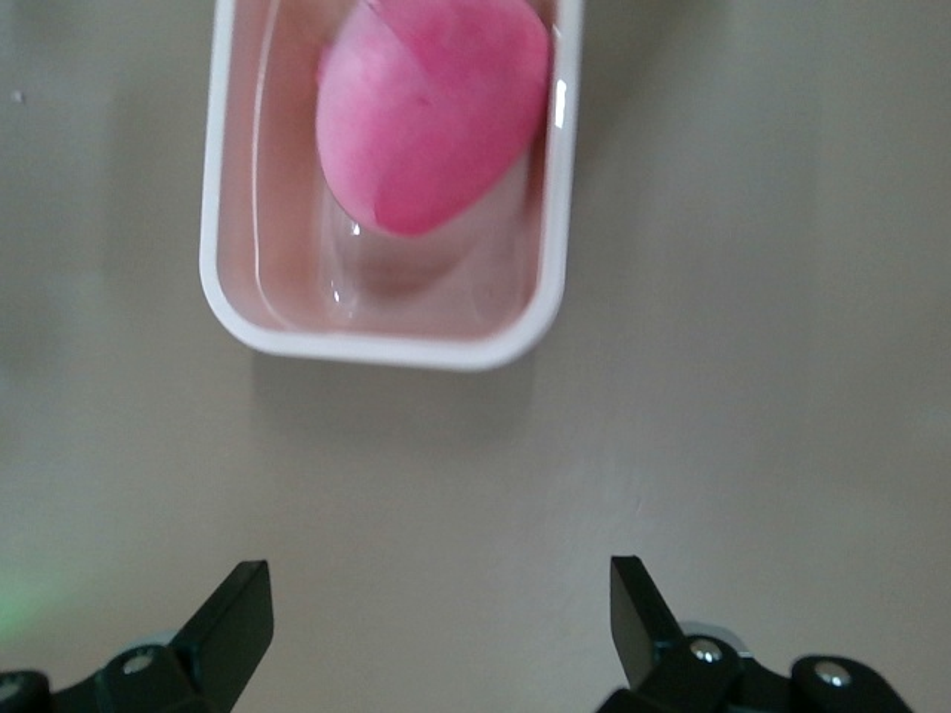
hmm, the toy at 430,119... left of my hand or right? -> Left
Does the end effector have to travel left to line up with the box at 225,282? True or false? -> True
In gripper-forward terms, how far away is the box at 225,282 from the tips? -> 225 millimetres
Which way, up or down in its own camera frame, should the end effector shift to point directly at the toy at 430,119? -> Up
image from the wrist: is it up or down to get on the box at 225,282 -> Up
